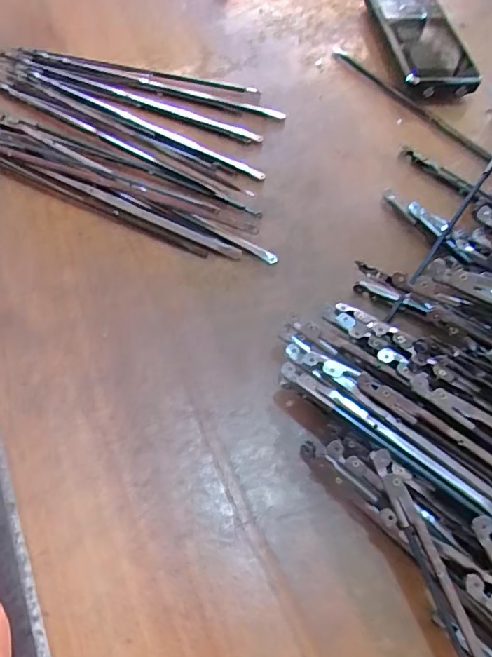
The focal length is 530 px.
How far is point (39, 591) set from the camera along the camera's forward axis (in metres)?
0.196

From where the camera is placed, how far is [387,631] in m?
0.199

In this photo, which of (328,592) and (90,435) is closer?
(328,592)

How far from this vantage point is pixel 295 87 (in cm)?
35.7

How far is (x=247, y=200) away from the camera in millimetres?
298

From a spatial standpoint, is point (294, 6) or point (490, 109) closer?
point (490, 109)

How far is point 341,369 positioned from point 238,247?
94 millimetres

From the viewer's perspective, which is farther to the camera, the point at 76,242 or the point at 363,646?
the point at 76,242

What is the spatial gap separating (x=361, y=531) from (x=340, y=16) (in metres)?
0.386

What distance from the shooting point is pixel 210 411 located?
23.7 cm

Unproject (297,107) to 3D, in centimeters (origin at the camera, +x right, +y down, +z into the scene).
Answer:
(3.4, -14.6, 34.8)

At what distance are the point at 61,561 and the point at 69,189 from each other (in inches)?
7.53

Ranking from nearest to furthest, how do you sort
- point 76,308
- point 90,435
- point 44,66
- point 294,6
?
point 90,435, point 76,308, point 44,66, point 294,6

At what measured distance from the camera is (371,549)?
213mm

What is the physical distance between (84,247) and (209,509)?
0.492ft

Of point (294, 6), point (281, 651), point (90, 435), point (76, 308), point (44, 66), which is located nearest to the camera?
point (281, 651)

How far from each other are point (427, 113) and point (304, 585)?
0.994ft

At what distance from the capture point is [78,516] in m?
0.209

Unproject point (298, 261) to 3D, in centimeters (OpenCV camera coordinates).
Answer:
(2.8, -3.6, 28.3)

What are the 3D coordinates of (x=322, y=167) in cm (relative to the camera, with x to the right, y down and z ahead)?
(4.7, -9.8, 32.0)

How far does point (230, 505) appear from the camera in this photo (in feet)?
0.710

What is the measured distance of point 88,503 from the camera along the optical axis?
212mm

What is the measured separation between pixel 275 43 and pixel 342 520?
330mm
